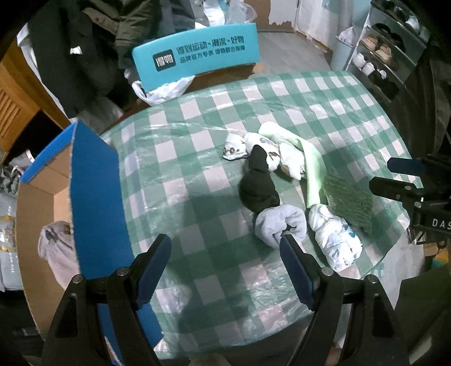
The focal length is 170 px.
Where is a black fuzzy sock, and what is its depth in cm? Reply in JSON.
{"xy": [259, 194], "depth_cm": 20.4}
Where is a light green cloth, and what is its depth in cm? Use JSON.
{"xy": [315, 168], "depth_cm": 21.9}
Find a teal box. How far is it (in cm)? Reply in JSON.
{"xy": [168, 58], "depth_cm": 32.4}
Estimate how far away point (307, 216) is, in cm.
22.5
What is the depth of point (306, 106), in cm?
28.4
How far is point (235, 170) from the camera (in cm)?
24.9
